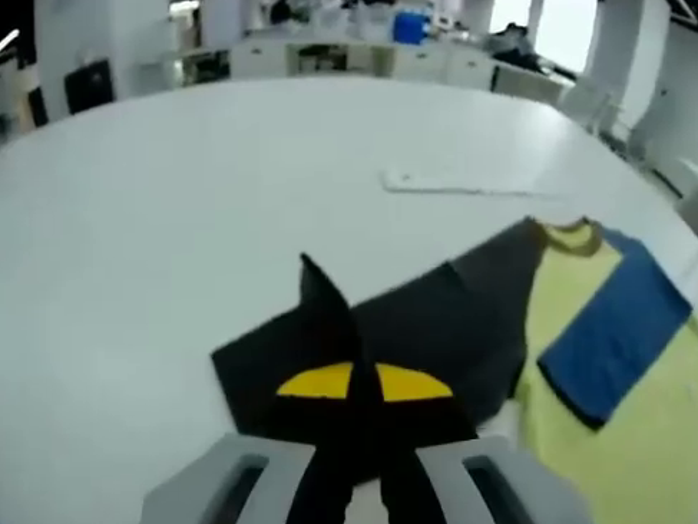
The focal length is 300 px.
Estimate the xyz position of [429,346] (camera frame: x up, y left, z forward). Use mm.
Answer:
(-62, -57, 210)

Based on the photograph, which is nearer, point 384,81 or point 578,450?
point 578,450

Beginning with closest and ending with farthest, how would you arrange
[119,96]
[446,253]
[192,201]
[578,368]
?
[578,368]
[446,253]
[192,201]
[119,96]

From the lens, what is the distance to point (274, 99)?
2.080 feet

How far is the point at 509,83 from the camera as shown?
2.03 m

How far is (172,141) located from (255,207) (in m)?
0.33

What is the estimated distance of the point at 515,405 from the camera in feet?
0.56

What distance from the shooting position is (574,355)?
0.19m

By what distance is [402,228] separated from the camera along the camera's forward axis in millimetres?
314

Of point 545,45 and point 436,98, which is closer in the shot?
point 436,98

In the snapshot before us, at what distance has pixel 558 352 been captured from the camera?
196 millimetres

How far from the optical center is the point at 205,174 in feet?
1.28

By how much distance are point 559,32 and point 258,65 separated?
4.99m

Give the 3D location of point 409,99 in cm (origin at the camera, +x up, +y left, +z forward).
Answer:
(38.8, -14.3, 64.9)

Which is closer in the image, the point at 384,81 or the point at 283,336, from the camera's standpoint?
the point at 283,336

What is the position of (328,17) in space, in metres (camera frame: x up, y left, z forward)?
(1.654, 0.159, 1.593)

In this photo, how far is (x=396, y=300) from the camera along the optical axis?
9.46 inches

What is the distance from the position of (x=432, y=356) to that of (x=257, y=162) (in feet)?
1.15

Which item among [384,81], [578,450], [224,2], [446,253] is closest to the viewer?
[578,450]

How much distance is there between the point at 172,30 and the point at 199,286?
7.891ft

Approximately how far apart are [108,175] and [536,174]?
75.1cm

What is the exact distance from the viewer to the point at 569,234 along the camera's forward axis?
12.27 inches

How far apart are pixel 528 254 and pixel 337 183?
0.798ft
